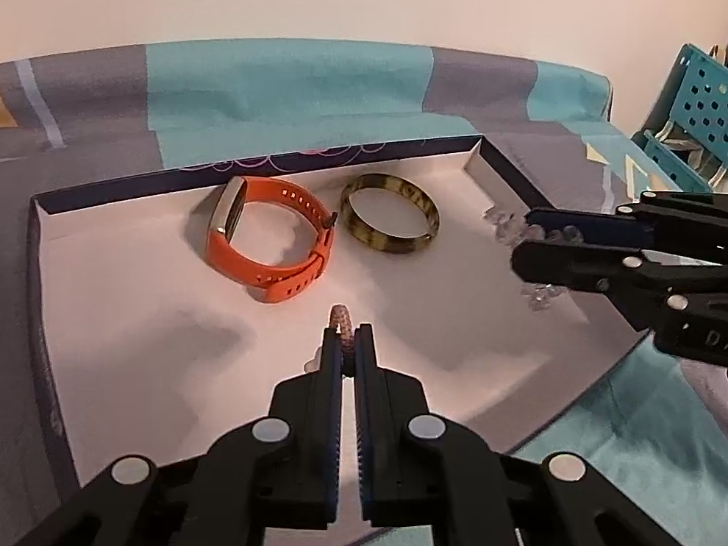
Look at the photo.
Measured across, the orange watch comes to 6 centimeters.
